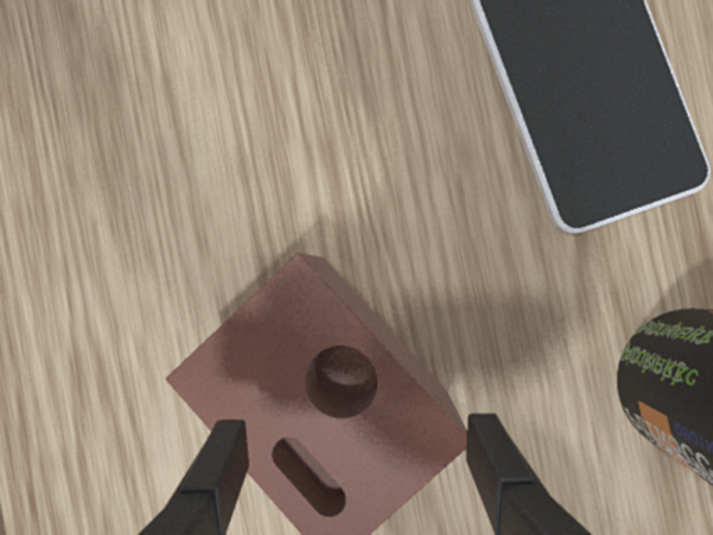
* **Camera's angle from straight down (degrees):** 4
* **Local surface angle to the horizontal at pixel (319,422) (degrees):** 1
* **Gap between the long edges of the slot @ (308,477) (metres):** 0.013
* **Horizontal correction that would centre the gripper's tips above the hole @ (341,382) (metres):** 0.011
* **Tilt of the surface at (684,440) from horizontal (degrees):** 89
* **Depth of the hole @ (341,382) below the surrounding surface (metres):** 0.023
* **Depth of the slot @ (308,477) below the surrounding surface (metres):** 0.015
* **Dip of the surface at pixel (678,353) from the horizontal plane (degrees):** 89
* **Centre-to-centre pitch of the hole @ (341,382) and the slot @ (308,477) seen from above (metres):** 0.038
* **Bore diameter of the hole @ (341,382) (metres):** 0.028
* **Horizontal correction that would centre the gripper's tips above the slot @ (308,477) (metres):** 0.036
